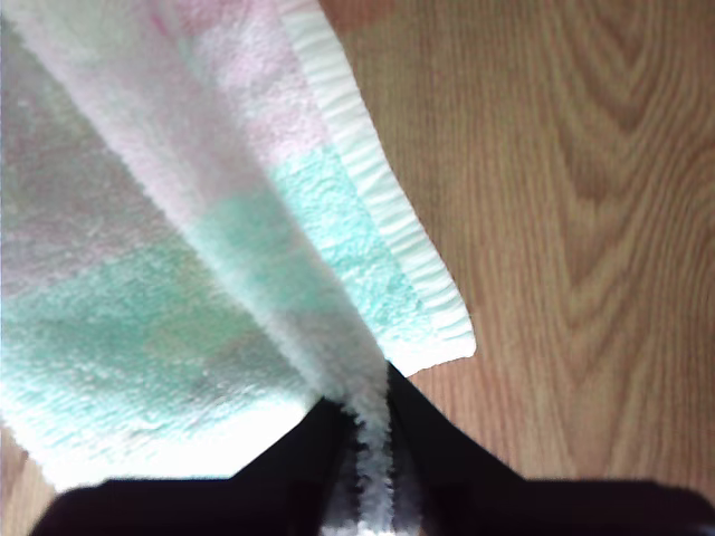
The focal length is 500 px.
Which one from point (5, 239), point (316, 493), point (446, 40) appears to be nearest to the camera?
point (316, 493)

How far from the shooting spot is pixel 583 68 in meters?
0.179

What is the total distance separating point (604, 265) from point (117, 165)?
16.0 centimetres

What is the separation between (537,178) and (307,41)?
8.8 centimetres

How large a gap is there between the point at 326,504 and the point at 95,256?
101mm

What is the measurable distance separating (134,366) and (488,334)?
11.0 centimetres

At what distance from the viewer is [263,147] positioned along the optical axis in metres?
0.150

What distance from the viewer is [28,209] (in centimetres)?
13.5

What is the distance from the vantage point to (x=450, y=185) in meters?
0.169

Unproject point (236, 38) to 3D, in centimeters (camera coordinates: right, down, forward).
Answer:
(-3.7, -6.7, 14.7)

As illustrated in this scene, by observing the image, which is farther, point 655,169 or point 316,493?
point 655,169

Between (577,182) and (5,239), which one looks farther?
(577,182)

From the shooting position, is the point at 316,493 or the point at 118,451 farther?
the point at 118,451

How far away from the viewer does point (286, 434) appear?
9.2 cm

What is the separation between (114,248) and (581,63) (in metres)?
0.165

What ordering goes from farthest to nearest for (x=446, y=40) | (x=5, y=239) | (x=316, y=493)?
(x=446, y=40) > (x=5, y=239) > (x=316, y=493)

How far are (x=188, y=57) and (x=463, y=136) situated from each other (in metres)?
0.089

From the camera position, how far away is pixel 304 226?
15.4 centimetres

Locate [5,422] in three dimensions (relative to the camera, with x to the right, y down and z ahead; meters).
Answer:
(-0.098, 0.041, 0.138)

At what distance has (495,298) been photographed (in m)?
0.171

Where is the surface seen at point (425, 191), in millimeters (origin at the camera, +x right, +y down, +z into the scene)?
(20, -26, 167)

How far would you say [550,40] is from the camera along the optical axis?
177mm

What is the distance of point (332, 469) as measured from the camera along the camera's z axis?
8.1 cm
